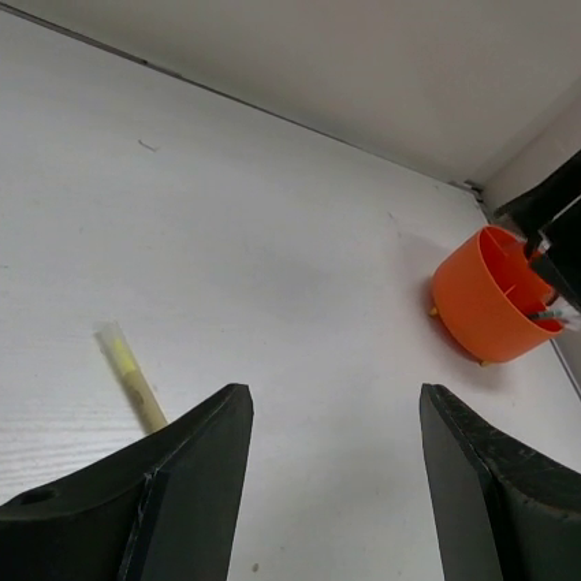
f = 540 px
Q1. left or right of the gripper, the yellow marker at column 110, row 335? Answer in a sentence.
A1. Aligning the TCP with the yellow marker at column 110, row 335 requires a shift to the left.

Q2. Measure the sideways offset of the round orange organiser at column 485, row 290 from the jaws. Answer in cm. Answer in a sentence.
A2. Centering the tool tip on the round orange organiser calls for a sideways translation of 14.5cm to the right.

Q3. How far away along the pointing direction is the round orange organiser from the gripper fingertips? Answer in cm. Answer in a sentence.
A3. Depth-wise, along the approach, the round orange organiser lies in front of the fingers by 31.1cm.

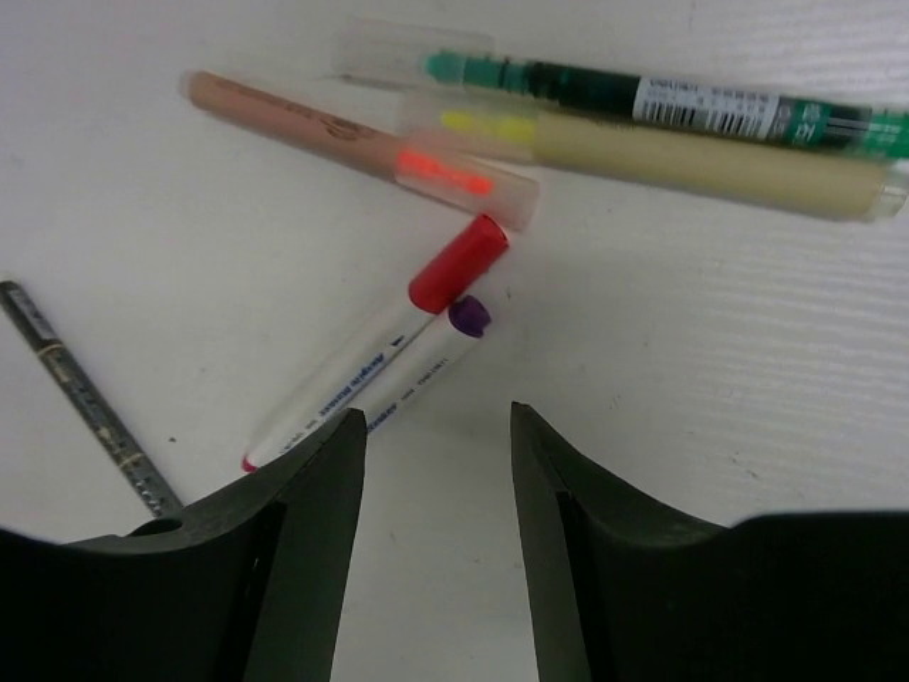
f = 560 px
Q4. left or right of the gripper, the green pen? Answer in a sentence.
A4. Aligning the TCP with the green pen requires a shift to the left.

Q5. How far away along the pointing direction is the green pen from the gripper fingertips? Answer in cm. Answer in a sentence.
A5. Depth-wise, along the approach, the green pen lies in front of the fingers by 7.8cm.

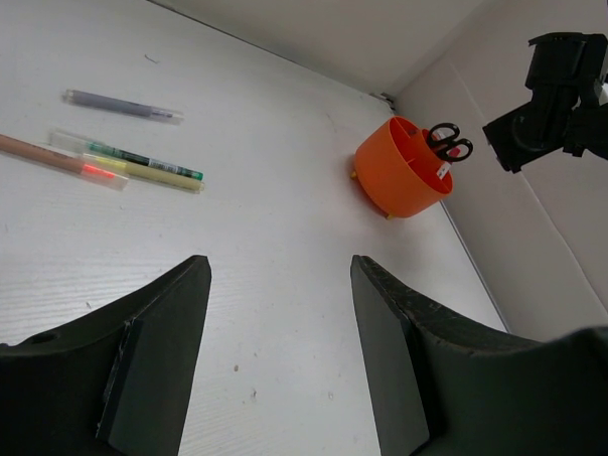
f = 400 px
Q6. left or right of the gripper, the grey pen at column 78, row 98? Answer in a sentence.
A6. Aligning the TCP with the grey pen at column 78, row 98 requires a shift to the left.

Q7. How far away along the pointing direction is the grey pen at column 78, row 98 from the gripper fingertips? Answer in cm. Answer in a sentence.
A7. Depth-wise, along the approach, the grey pen at column 78, row 98 lies in front of the fingers by 24.3cm.

